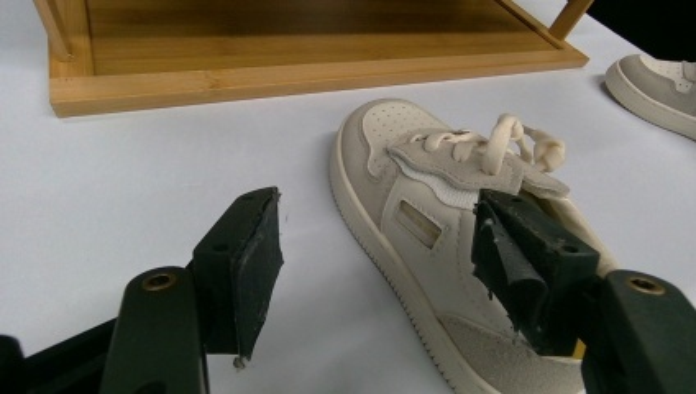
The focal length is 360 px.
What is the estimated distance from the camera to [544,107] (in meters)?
0.310

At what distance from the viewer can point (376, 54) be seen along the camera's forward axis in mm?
287

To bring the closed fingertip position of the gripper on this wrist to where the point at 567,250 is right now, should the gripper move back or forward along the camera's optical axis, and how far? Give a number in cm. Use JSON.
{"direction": "back", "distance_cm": 4.3}

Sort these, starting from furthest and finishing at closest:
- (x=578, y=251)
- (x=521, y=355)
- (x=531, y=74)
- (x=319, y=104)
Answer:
(x=531, y=74)
(x=319, y=104)
(x=521, y=355)
(x=578, y=251)

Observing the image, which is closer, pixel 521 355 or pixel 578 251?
pixel 578 251

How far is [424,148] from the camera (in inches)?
5.88

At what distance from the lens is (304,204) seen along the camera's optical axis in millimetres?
185

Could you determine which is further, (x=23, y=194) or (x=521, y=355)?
(x=23, y=194)

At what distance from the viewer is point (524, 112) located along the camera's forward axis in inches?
11.71

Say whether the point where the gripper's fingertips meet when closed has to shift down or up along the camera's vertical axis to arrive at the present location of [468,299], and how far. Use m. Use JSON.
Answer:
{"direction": "down", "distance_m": 0.025}

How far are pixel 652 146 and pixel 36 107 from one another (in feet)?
1.470

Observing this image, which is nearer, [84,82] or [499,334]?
[499,334]

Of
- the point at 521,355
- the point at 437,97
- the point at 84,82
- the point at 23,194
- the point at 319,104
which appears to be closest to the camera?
the point at 521,355

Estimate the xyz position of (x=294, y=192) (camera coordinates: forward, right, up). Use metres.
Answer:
(0.188, -0.028, 0.002)

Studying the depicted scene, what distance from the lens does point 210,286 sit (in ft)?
0.228

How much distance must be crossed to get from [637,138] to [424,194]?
0.293 meters

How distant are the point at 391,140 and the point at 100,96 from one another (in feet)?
0.504

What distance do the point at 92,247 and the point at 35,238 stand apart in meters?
0.021

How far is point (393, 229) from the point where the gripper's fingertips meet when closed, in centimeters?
4.0

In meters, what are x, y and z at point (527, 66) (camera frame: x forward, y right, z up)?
(0.339, 0.172, 0.125)

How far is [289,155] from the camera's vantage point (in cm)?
20.3

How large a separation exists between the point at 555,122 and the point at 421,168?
222 mm

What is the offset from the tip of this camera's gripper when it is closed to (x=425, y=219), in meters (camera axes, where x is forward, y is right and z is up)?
(0.024, 0.020, -0.001)

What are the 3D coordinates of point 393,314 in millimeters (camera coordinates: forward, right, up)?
(159, 20, -52)

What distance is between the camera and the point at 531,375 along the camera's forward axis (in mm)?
108

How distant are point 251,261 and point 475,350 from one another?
3.58 inches

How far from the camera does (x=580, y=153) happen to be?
279 mm
